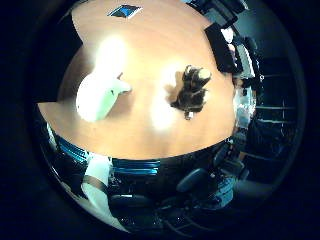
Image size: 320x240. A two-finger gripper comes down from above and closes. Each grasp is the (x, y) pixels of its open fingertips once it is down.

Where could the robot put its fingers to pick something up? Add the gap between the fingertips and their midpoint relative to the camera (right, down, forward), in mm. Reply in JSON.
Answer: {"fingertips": [[197, 110], [204, 87]], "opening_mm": 83, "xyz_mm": [100, -13, 231]}

